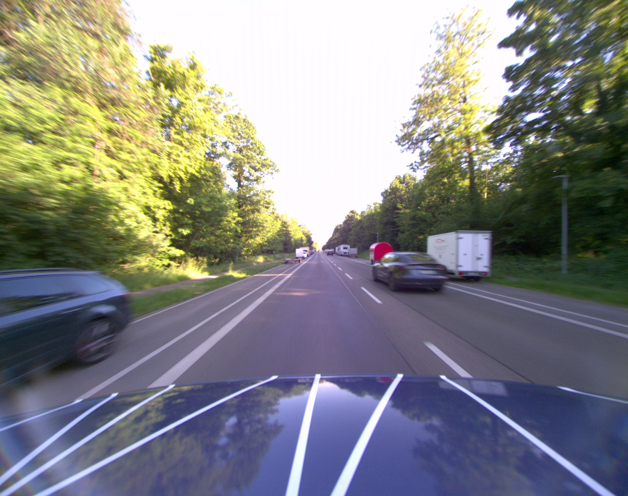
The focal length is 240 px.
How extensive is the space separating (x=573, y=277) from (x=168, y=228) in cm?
2514

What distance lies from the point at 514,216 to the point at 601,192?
939cm

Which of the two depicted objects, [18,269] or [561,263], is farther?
[561,263]

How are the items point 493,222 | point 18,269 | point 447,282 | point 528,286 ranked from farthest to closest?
1. point 493,222
2. point 528,286
3. point 18,269
4. point 447,282

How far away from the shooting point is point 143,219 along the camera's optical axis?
1768cm

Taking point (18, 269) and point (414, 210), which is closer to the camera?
point (18, 269)

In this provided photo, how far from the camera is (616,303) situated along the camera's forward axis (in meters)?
6.98

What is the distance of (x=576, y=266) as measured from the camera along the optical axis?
41.9 ft

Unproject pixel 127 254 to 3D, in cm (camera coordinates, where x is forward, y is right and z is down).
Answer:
(1397, -1055, 37)

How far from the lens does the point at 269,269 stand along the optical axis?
75.8 feet

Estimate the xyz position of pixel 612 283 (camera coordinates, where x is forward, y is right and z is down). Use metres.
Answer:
(9.93, 12.50, 1.48)

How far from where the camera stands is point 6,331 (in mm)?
2726

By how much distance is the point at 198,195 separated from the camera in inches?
853

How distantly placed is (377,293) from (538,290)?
21.1 feet

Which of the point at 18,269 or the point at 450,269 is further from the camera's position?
the point at 18,269

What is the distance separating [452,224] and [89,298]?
74.8ft

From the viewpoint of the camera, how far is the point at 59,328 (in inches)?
126

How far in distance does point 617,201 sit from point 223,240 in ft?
105

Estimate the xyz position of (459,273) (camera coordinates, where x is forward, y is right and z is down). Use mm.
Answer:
(6193, 3746, 652)

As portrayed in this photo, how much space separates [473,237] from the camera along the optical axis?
11016 mm

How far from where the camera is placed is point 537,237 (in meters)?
19.4

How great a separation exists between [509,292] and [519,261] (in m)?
10.2

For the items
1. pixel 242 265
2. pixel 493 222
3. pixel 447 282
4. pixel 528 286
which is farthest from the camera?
pixel 242 265
